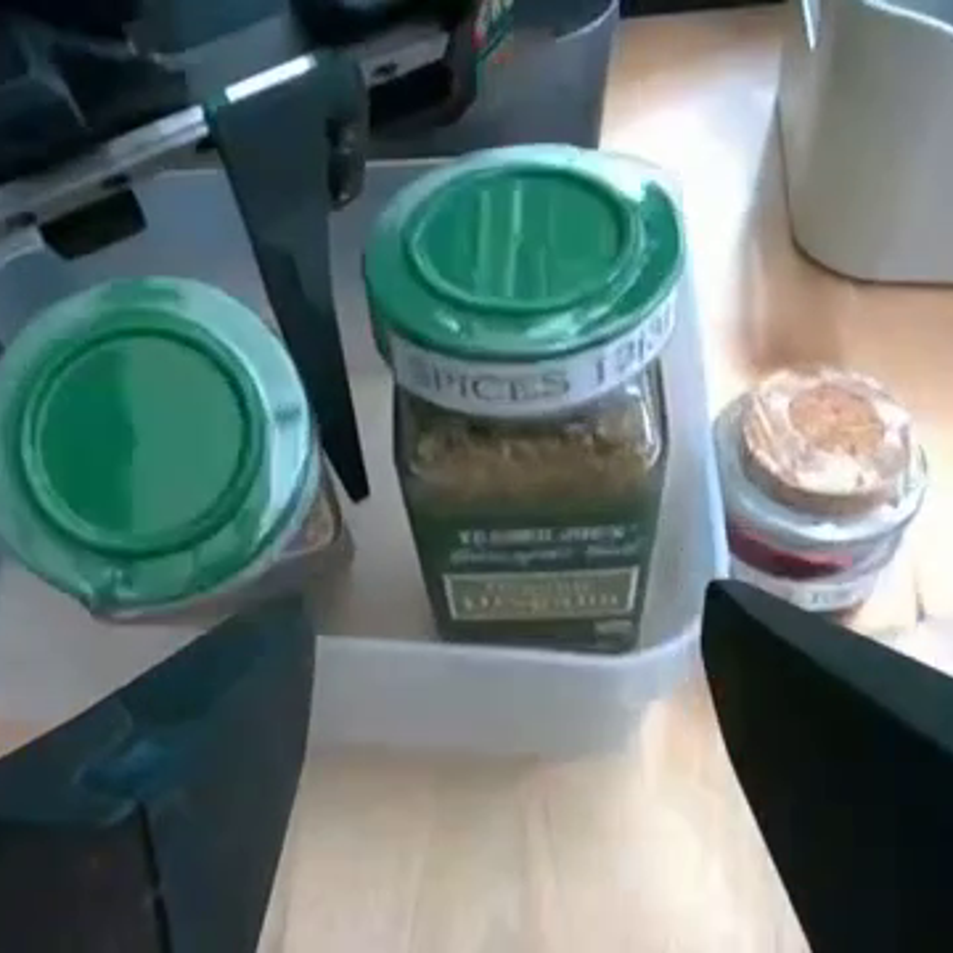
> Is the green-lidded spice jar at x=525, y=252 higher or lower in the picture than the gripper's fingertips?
Higher.
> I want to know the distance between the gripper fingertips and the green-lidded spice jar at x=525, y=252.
About 0.049 meters.
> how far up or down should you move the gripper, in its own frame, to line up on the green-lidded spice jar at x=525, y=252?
Up 0.044 meters.
